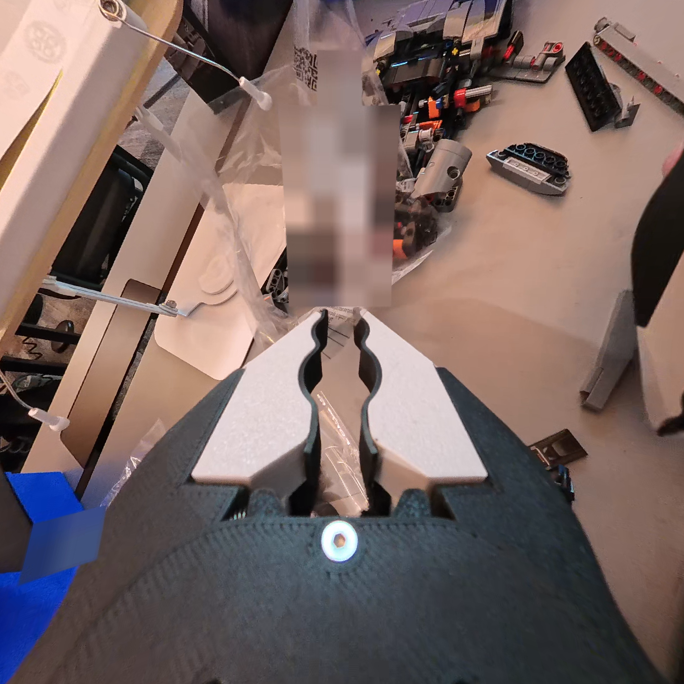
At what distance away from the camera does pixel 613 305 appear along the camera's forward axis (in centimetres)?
17.5

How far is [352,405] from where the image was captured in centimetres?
23.5

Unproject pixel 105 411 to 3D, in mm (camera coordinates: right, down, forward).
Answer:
(-316, 93, 384)

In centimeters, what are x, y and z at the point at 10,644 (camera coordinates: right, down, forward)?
(-24.1, 22.0, 20.8)

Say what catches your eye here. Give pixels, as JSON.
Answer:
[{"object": "metal rod", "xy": [111, 296]}, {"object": "blue box", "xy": [22, 577]}, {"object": "crinkled clear plastic bag", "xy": [237, 207]}]

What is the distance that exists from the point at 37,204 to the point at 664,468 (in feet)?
1.238

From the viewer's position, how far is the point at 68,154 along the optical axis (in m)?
0.169

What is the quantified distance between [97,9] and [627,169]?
331mm

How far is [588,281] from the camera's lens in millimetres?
184

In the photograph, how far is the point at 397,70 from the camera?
240 mm

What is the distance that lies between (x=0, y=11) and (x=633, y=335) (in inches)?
15.30

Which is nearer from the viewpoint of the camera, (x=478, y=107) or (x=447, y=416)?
(x=447, y=416)

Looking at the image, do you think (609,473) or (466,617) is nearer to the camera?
(466,617)

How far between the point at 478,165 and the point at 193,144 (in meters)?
0.429

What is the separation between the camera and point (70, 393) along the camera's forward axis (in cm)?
43.5

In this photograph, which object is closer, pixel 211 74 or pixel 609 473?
pixel 609 473

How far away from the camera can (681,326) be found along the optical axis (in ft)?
0.351

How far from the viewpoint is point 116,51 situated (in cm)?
16.6
